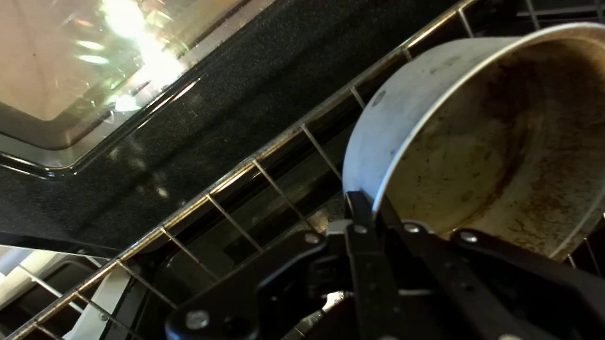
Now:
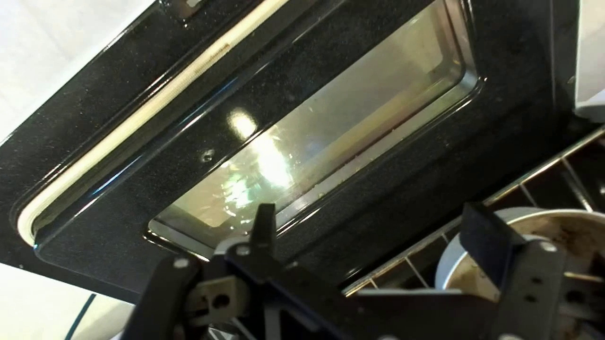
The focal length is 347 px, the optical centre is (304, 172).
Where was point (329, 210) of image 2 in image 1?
[209, 86]
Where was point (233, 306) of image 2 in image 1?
on the gripper
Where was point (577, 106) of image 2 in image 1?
out of view
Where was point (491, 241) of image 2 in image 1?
on the gripper
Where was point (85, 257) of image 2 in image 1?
out of view
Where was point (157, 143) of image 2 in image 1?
out of view
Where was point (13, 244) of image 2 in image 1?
out of view
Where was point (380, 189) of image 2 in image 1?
[277, 58]
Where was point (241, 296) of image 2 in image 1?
on the gripper
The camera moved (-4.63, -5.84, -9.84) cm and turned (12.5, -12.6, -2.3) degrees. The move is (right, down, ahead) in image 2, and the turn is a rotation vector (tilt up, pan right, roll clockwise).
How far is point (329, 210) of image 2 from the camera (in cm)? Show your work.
In image 1: (209, 86)
Lens distortion: small
Corrected for the turn = (209, 86) rotated by (-12.5, 12.6, 2.3) degrees = (291, 163)
Shift in y = 163 − 210 = -47 px
Pixels from centre = 163 − 172 = -9 px
Depth = (focal length × move down − pixels from centre × move ahead) ÷ shift = (347 × (-5.84) − (-9) × (-9.84)) ÷ (-47) = (-2026.48 − 88.56) ÷ (-47) = -2115.04 ÷ (-47) = 45.0 cm
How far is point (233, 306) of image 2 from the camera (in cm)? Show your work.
In image 1: it moves with the camera, so can't triangulate
Estimated depth ≈ 11.6 cm
